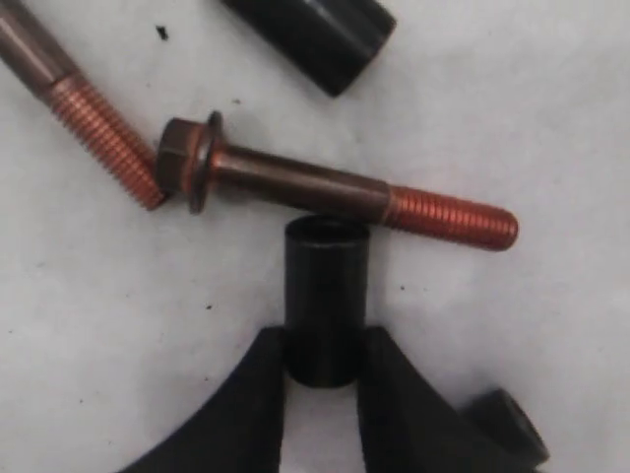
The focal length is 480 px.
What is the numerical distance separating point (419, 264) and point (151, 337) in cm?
7.1

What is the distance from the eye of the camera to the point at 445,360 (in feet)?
0.42

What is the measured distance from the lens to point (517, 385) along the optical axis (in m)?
0.13

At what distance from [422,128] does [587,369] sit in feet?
0.26

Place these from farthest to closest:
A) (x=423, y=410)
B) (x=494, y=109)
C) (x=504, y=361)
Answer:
1. (x=504, y=361)
2. (x=494, y=109)
3. (x=423, y=410)

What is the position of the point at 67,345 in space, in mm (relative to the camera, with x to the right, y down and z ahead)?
(-65, 33, 125)

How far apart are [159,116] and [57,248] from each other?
0.137ft

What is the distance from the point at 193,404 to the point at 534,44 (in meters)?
0.12

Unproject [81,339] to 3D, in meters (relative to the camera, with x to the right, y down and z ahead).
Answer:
(-0.061, 0.032, 0.124)

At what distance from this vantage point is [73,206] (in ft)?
0.36

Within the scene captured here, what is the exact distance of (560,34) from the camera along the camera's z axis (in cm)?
9.6

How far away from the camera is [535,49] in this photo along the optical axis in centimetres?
9.7

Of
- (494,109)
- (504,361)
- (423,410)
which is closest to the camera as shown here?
(423,410)

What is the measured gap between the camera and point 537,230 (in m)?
0.11

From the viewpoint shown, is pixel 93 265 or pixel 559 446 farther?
pixel 559 446

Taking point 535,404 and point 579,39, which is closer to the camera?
point 579,39

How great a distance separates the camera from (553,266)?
0.12 m

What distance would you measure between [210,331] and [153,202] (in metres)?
0.04

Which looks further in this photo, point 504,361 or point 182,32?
point 504,361

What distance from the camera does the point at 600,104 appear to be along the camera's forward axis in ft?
0.33

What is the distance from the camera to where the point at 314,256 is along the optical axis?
9.5 centimetres

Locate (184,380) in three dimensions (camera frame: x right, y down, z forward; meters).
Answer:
(-0.036, 0.044, 0.130)

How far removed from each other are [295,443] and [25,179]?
98 mm
